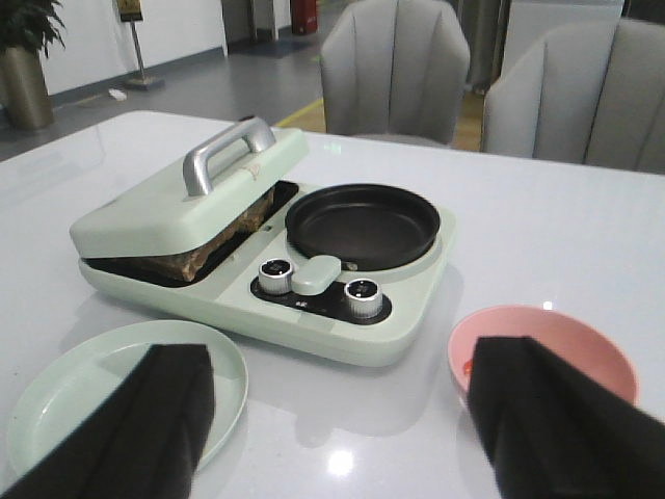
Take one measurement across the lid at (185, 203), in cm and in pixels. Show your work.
Physical span ≈ 25.8 cm
Endpoints: (99, 257), (301, 133)
Apparent span = √((301 − 99)² + (257 − 133)²) = 237 px
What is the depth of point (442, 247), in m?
0.52
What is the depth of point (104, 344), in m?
0.48
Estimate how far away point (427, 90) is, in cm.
172.5
